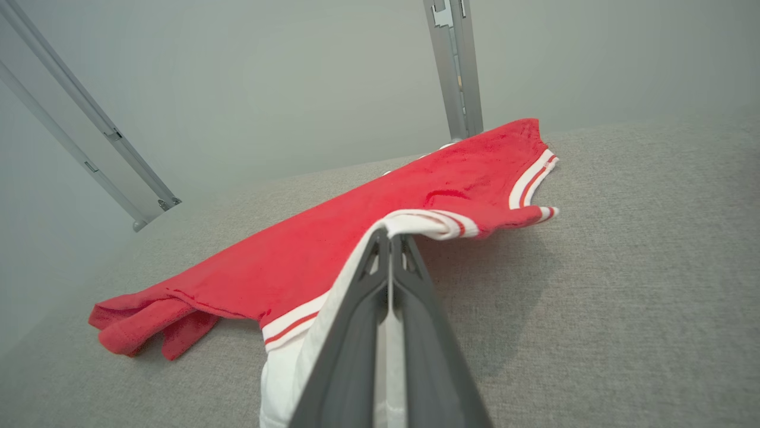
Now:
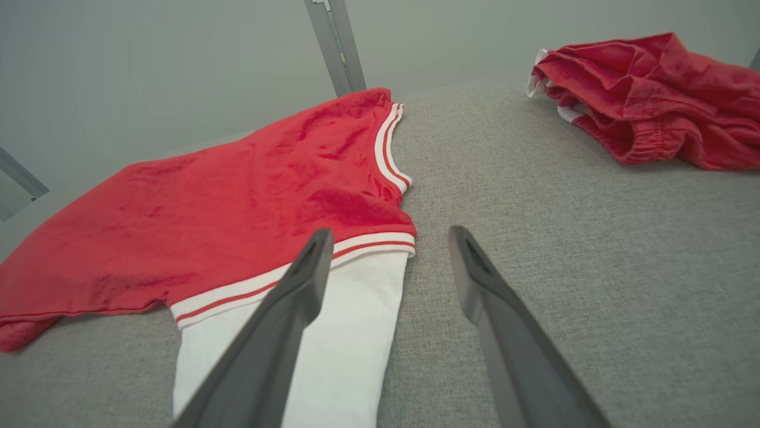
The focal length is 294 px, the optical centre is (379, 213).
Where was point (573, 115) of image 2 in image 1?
out of view
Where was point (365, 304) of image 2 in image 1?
out of view
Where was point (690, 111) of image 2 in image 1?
out of view
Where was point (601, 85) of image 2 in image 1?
out of view
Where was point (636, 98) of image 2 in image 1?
out of view
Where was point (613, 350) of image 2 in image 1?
out of view
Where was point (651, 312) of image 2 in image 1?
out of view
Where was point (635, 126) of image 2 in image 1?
out of view
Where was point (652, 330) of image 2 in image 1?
out of view
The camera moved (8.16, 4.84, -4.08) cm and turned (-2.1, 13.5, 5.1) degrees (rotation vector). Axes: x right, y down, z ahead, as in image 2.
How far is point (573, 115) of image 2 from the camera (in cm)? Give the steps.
In image 1: out of view, so can't triangulate
Depth ≈ 25.1 cm
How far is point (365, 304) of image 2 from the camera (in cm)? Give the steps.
In image 1: out of view, so can't triangulate
Depth ≈ 16.9 cm
